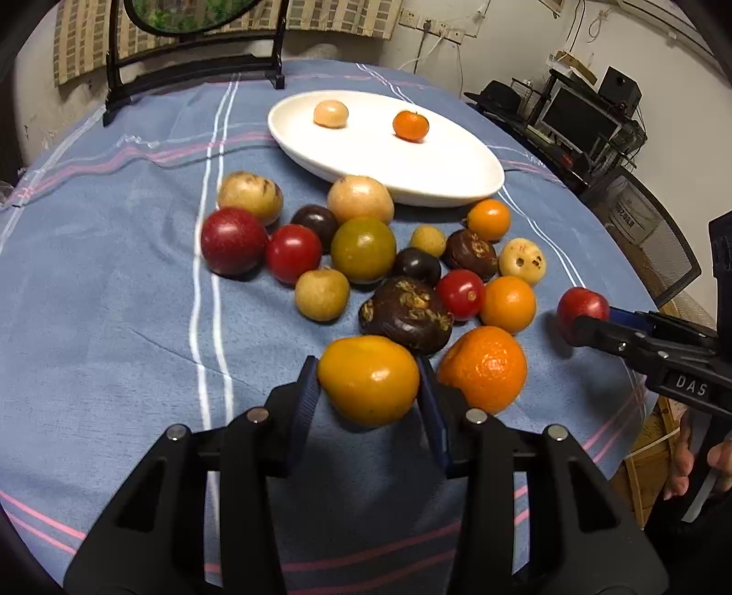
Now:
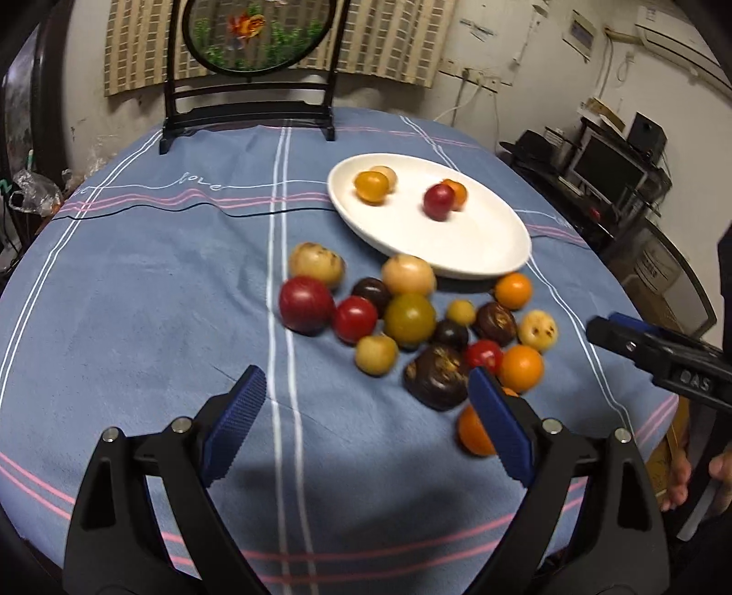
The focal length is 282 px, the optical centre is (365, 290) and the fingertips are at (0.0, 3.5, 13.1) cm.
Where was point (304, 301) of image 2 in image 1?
[227, 235]
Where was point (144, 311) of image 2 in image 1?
[68, 280]
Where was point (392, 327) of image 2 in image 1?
[339, 257]
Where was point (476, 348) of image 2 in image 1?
[451, 281]
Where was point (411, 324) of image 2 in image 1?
[364, 252]
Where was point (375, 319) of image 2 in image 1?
[320, 253]
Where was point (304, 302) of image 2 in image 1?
[228, 236]
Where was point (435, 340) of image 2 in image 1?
[397, 273]
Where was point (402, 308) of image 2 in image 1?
[352, 233]
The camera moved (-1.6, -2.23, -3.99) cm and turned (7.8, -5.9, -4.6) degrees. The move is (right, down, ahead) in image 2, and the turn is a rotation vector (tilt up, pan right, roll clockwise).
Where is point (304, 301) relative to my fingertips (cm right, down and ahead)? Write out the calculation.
Same point in image 1: (227, 235)
Lens distortion: too large to triangulate
Depth: about 18.0 cm
Right of the camera = (x - centre x) * depth / focal length = (304 - 365) * 18.0 / 282 = -3.9 cm
Down from the camera = (y - centre y) * depth / focal length = (301 - 290) * 18.0 / 282 = 0.7 cm
From the fingertips = (right, down, depth) - fingertips = (-3.9, 0.7, 18.0) - (0.0, 3.5, 13.1) = (-3.9, -2.8, 4.9) cm
Would closing now pinch that exact spot? no
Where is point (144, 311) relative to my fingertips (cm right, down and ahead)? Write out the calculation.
Same point in image 1: (68, 280)
Lens distortion: too large to triangulate
Depth: about 17.6 cm
Right of the camera: about -17.9 cm
Down from the camera: about 1.7 cm
From the fingertips = (right, down, depth) - fingertips = (-17.9, 1.7, 17.6) - (0.0, 3.5, 13.1) = (-17.9, -1.8, 4.5) cm
Would closing now pinch that exact spot? no
